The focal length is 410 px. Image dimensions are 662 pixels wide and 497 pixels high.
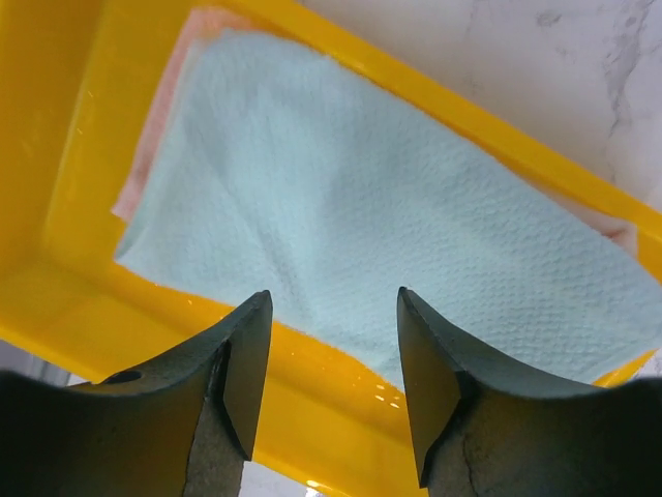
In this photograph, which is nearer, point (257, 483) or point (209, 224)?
point (209, 224)

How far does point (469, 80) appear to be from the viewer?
0.232 metres

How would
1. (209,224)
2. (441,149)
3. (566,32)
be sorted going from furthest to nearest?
(566,32) > (209,224) > (441,149)

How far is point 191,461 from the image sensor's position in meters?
0.070

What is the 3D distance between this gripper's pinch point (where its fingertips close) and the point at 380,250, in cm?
6.1

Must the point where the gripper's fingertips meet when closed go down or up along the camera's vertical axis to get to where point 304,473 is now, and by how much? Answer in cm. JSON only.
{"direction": "down", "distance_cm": 12.6}

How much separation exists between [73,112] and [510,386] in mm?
291

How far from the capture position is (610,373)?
19.1 cm

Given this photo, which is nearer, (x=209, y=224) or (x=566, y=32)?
(x=209, y=224)

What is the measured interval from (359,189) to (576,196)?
0.101 metres

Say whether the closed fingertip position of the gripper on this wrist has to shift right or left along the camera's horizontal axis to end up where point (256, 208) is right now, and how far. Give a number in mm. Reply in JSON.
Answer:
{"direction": "left", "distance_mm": 38}

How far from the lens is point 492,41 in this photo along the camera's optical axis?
0.225 metres

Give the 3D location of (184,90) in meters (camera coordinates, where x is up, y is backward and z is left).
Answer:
(0.070, -0.178, 0.067)

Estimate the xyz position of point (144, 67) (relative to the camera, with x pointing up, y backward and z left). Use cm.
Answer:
(11.0, -24.3, 11.7)

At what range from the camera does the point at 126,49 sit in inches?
9.47

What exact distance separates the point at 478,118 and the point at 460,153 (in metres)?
0.021

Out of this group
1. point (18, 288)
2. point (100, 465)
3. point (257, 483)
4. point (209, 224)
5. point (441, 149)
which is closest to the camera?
point (100, 465)

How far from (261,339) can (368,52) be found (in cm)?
13.2

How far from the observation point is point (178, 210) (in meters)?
0.191

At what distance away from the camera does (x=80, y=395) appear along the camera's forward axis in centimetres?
4.2

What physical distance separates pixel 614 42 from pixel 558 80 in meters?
0.033

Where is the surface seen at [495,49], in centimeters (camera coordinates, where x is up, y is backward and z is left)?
(11.3, -22.6, -8.9)

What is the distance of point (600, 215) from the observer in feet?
0.619

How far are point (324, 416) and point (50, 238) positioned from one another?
0.780 ft

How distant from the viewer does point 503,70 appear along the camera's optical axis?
229 millimetres

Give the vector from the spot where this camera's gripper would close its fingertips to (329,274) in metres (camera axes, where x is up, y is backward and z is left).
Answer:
(0.006, -0.064, 0.002)

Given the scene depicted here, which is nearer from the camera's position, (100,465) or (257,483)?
(100,465)
